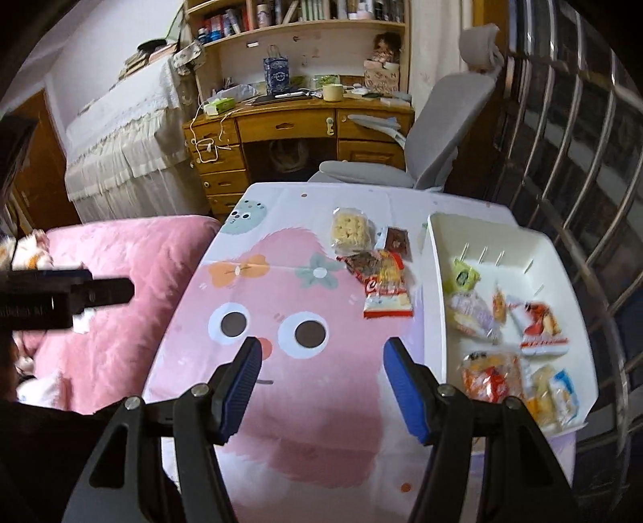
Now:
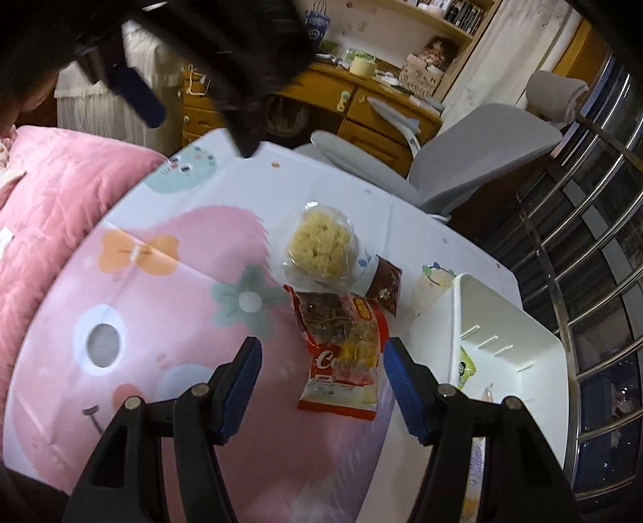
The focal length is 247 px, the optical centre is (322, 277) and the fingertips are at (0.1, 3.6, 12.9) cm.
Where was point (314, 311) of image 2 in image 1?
[356, 261]
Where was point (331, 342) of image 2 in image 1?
[372, 276]
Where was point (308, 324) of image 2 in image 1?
[355, 267]
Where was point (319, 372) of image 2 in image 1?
[370, 292]
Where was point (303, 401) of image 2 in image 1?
[366, 311]
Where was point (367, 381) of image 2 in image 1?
[399, 291]
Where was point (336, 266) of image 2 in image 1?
[362, 237]
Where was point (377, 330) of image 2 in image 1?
[395, 261]
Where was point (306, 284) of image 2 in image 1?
[349, 251]
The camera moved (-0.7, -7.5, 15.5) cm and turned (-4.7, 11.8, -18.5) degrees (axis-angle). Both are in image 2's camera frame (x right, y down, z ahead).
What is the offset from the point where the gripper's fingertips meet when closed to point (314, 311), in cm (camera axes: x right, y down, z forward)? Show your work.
Match in image 1: (356, 261)
Lens distortion: small
Without the rotation = (356, 261) rotated by (4.7, -11.8, 18.5) degrees = (312, 245)
Parallax in y = 245 − 311 = -66 px
Pixels from centre = 245 − 277 = -32 px
Depth = (focal length × move down − pixels from centre × move ahead) ÷ parallax = (247 × (-7.5) − (-32) × 15.5) ÷ (-66) = (-1852.5 − (-496)) ÷ (-66) = -1356.5 ÷ (-66) = 20.6 cm
Right of the camera = (x − centre x) × depth ÷ focal length = (314 − 322) × 20.6 ÷ 247 = -0.7 cm
Down from the camera = (y − centre y) × depth ÷ focal length = (311 − 277) × 20.6 ÷ 247 = 2.8 cm
From the fingertips = (right, down, depth) − fingertips = (-0.7, 2.8, 20.6) − (0.1, 3.6, 12.9) = (-0.8, -0.8, 7.7) cm
Is that point where the fingertips would close? no
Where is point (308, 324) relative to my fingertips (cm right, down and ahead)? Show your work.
Match in image 1: (355, 267)
Lens distortion: small
Without the rotation = (355, 267) rotated by (4.7, -11.8, 18.5) degrees = (310, 250)
Parallax in y = 250 − 324 = -74 px
Pixels from centre = 250 − 277 = -27 px
Depth = (focal length × move down − pixels from centre × move ahead) ÷ parallax = (247 × (-7.5) − (-27) × 15.5) ÷ (-74) = (-1852.5 − (-418.5)) ÷ (-74) = -1434 ÷ (-74) = 19.4 cm
Right of the camera = (x − centre x) × depth ÷ focal length = (308 − 322) × 19.4 ÷ 247 = -1.1 cm
Down from the camera = (y − centre y) × depth ÷ focal length = (324 − 277) × 19.4 ÷ 247 = 3.7 cm
From the fingertips = (right, down, depth) − fingertips = (-1.1, 3.7, 19.4) − (0.1, 3.6, 12.9) = (-1.2, 0.1, 6.5) cm
Is that point where the fingertips would close? no
